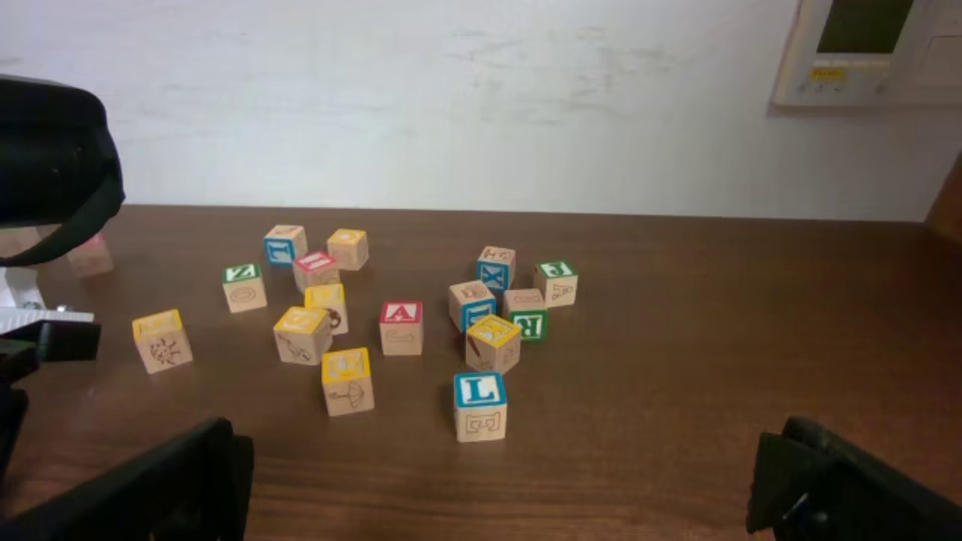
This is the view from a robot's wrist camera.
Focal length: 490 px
- If you trim the photo inward from its right edge, which gets cut off first, the yellow block at [346, 365] or the cube at [161, 343]?
= the yellow block
- Which way does the yellow block at [346, 365] slide in the picture if it's pulled away from the cube at [161, 343], right or left?
= right
